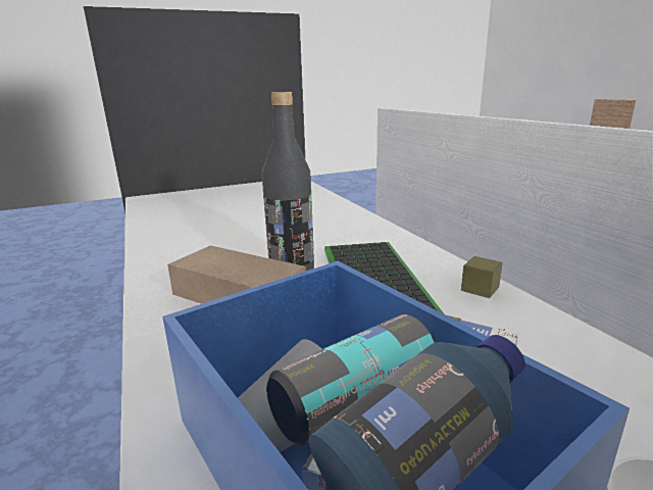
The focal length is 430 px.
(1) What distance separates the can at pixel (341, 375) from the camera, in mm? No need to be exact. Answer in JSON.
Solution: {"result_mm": 296}
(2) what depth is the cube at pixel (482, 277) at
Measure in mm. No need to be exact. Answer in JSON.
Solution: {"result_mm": 643}
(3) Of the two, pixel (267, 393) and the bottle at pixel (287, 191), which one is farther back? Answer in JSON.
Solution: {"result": "bottle at pixel (287, 191)"}
